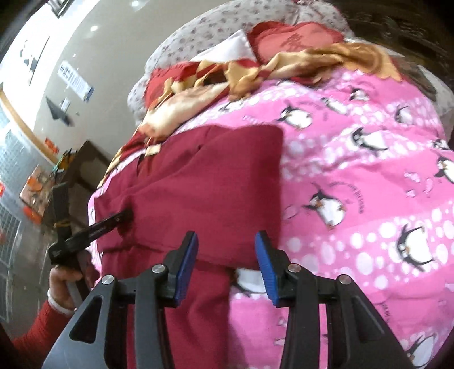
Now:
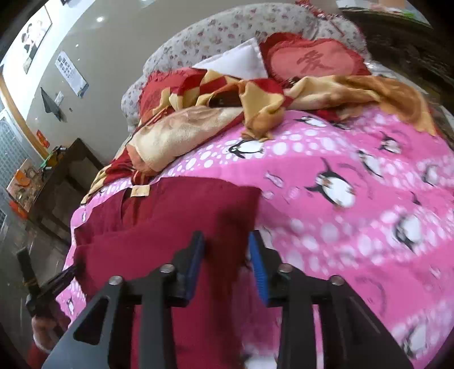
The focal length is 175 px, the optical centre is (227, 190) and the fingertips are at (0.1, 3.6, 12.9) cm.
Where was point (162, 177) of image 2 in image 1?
[170, 137]
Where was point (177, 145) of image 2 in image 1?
[181, 113]
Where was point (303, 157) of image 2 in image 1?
[270, 102]
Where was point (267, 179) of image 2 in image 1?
[245, 121]
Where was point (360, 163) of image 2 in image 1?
[322, 103]
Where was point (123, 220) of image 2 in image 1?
[139, 176]
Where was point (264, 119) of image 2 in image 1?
[243, 85]
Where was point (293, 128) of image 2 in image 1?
[267, 89]
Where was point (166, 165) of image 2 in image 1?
[172, 131]
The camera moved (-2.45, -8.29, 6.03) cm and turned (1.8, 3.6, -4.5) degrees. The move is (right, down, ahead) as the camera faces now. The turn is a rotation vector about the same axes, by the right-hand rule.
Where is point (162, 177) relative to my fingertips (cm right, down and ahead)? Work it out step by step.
Same point in image 1: (170, 137)
Lens distortion: too large to triangulate
Depth ≈ 24.7 cm
Right of the camera ≈ -9.7 cm
Down from the camera ≈ -2.0 cm
From the fingertips = (right, down, depth) − fingertips = (-9.7, -2.0, 24.7) − (0.1, 3.6, 12.9) = (-9.8, -5.6, 11.8) cm
Would closing now pinch that exact spot? no
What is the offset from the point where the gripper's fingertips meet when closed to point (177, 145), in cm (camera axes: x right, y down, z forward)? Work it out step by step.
Same point in image 1: (181, 113)
Lens distortion: too large to triangulate
Depth ≈ 26.5 cm
Right of the camera ≈ -8.0 cm
Down from the camera ≈ -7.3 cm
From the fingertips = (right, down, depth) − fingertips = (-8.0, -7.3, 26.5) − (0.1, 3.6, 12.9) = (-8.1, -10.9, 13.6) cm
Would closing now pinch that exact spot? no
